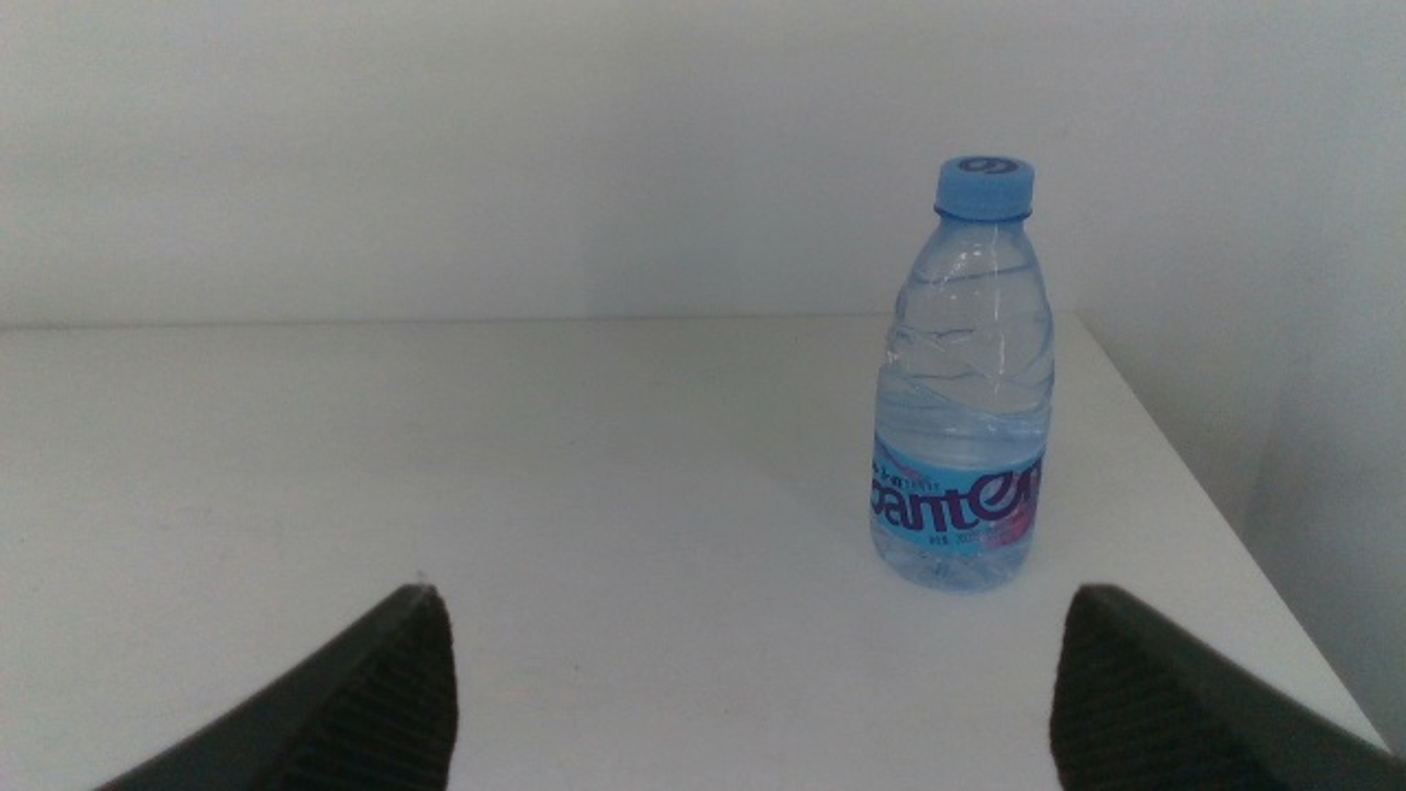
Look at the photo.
If both were moved onto an empty tray, which would take up less of its surface, the blue cap @ (x=983, y=183) or the bottle @ (x=969, y=365)? -> the blue cap
Were the bottle @ (x=969, y=365) exchanged with an item placed at the very middle of the picture, in which direction, right or left, would the bottle @ (x=969, y=365) be carried? -> left
If a lidar swept both from the same distance, which of the blue cap @ (x=983, y=183) or the bottle @ (x=969, y=365) would it hit with more beams? -> the bottle
